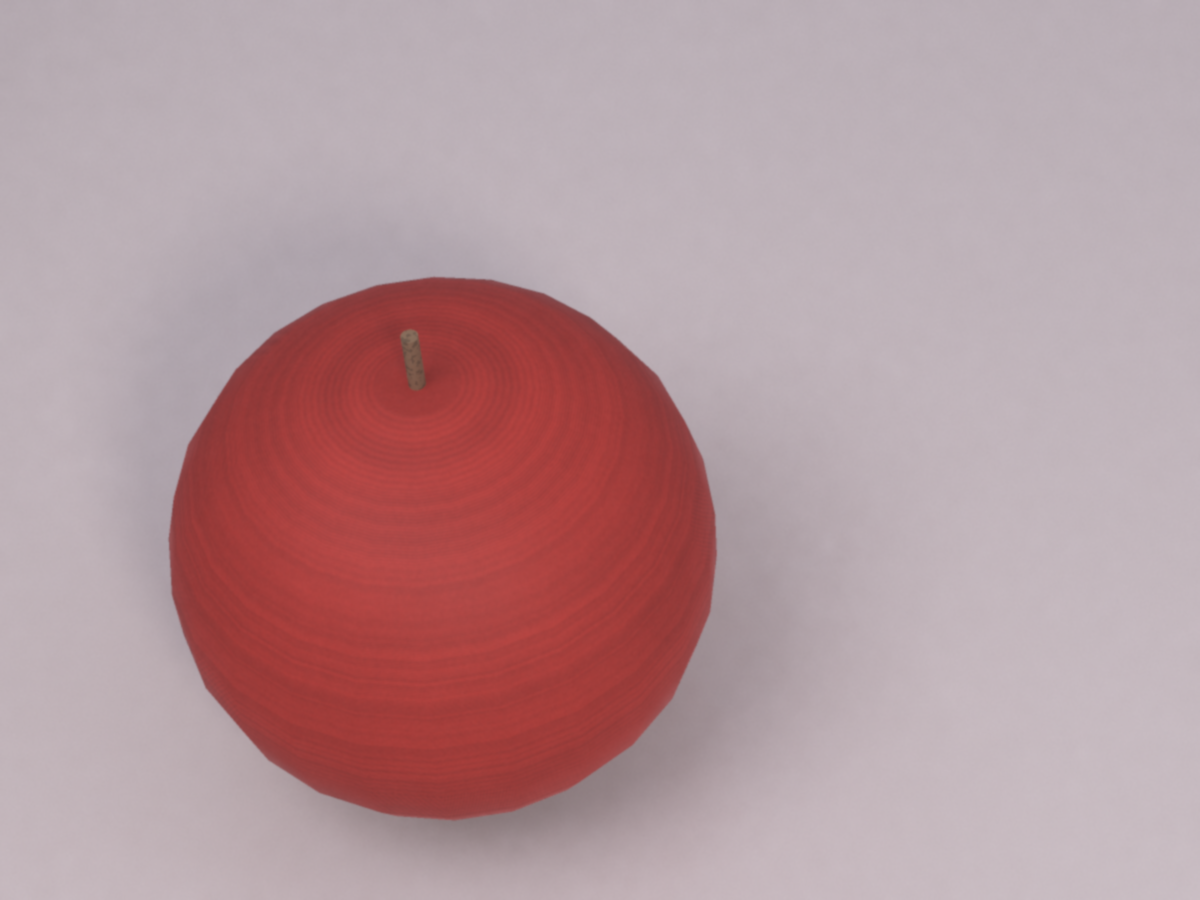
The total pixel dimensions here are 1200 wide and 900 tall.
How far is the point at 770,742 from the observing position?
0.448 meters

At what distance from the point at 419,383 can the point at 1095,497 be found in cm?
13.6

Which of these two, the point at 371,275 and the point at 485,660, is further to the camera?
the point at 371,275

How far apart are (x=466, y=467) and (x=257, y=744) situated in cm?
5.8

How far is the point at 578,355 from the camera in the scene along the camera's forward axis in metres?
0.409

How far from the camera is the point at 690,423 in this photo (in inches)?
19.34

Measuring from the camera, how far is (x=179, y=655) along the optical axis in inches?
18.34

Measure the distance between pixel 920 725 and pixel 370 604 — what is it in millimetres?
105

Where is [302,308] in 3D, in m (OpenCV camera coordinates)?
(-0.055, -0.026, 0.514)

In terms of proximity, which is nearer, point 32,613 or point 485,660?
point 485,660

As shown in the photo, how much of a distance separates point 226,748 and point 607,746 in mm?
74

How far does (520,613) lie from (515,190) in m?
0.157

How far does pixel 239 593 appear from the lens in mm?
398

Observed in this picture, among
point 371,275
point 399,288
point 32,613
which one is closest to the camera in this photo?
point 399,288

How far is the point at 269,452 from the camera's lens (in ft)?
1.310

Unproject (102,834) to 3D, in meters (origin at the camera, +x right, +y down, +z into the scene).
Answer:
(-0.079, 0.061, 0.445)

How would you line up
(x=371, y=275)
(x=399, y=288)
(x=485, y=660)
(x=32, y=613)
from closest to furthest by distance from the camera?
1. (x=485, y=660)
2. (x=399, y=288)
3. (x=32, y=613)
4. (x=371, y=275)

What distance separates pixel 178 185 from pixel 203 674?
14.7 centimetres

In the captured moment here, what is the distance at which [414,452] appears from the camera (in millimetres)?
393

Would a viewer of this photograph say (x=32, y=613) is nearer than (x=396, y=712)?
No

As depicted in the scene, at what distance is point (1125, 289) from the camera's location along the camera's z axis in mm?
505

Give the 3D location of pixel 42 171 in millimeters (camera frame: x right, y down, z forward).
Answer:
(-107, -54, 540)

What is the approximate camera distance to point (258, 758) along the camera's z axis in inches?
17.80
